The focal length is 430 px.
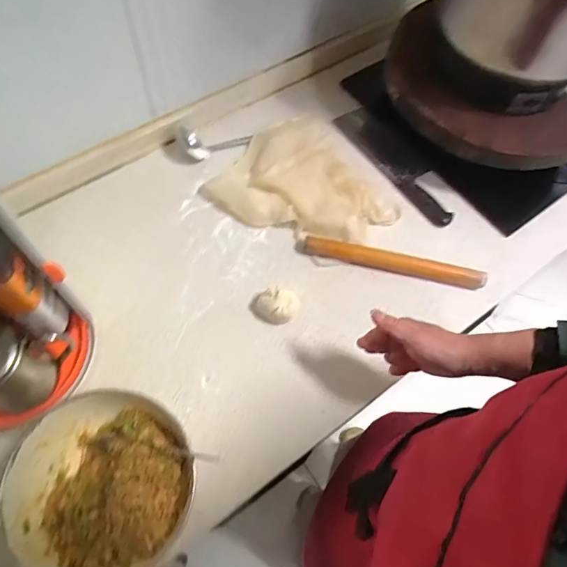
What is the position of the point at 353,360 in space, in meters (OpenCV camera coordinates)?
(0.100, 0.110, 0.614)

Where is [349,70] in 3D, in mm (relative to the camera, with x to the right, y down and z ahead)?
(127, -408, 859)

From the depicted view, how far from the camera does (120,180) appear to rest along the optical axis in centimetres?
73.4

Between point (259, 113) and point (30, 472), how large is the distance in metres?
0.662

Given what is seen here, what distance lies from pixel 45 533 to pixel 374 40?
920mm

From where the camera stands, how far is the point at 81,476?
504mm

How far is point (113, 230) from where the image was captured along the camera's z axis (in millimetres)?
745

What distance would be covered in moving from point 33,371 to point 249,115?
21.55 inches

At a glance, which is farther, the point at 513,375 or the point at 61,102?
the point at 61,102

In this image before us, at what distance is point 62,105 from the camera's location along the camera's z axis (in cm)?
67.6

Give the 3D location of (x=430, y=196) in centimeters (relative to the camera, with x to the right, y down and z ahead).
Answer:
(24.4, -14.2, 73.0)

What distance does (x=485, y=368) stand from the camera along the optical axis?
45.2 cm

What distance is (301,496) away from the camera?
119.6 centimetres

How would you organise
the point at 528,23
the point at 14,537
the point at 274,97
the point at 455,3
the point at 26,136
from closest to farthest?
the point at 14,537 → the point at 528,23 → the point at 455,3 → the point at 26,136 → the point at 274,97

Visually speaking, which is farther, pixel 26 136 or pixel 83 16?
pixel 26 136

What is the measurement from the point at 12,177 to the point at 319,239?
1.708 feet

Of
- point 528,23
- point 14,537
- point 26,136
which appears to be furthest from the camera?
point 26,136

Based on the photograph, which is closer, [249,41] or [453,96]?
[453,96]

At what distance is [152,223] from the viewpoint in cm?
75.4

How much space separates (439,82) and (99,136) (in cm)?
54.0

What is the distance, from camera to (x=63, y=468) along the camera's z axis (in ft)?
1.694

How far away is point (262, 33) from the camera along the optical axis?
823 millimetres

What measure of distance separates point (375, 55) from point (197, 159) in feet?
1.323
